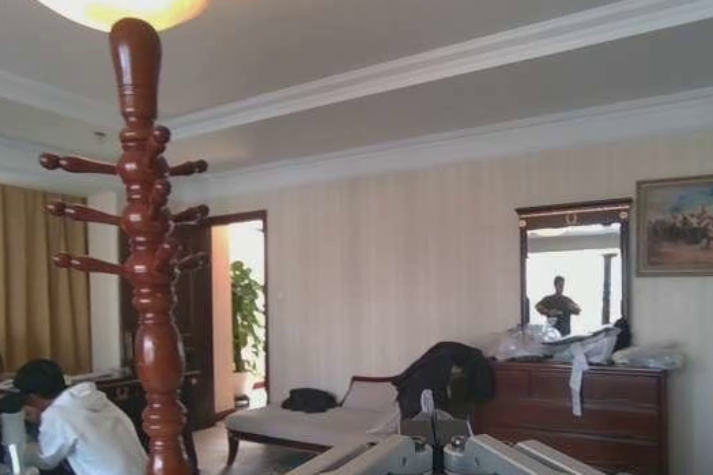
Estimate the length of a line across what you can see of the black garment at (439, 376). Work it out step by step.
Actual size ≈ 59.7 cm
Endpoints: (396, 387), (489, 365)
Size in pixels = √((489 − 396)² + (387 − 365)²) = 96 px
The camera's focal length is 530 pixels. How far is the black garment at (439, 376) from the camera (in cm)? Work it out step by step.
Depth = focal length × actual size ÷ size in pixels = 530 × 59.7 ÷ 96 = 329.6 cm
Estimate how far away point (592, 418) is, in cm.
308.8
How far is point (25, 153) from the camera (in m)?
4.015
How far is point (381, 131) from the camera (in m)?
3.925
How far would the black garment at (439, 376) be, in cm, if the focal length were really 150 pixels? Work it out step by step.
Depth = focal length × actual size ÷ size in pixels = 150 × 59.7 ÷ 96 = 93.3 cm
